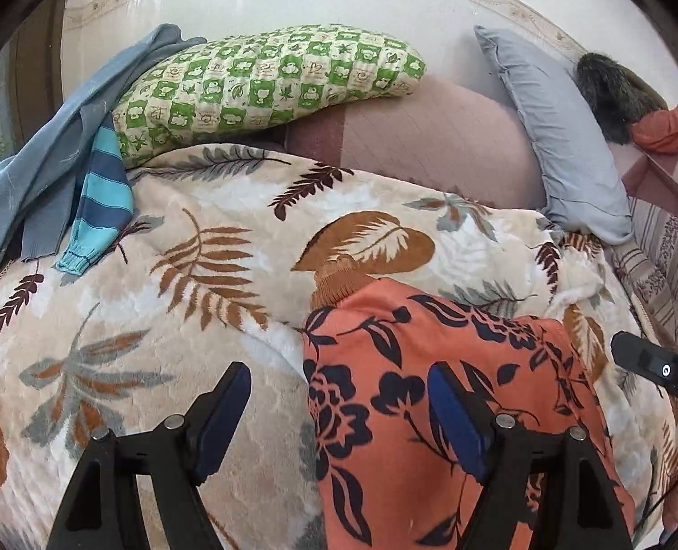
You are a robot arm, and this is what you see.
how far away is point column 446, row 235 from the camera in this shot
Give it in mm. around 355 millimetres
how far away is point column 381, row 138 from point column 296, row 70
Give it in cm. around 19.6 centimetres
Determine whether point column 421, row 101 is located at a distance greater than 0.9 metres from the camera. no
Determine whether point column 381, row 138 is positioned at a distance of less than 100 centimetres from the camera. yes
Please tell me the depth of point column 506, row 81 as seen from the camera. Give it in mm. around 456 millimetres
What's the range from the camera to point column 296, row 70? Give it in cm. around 32.2 centimetres
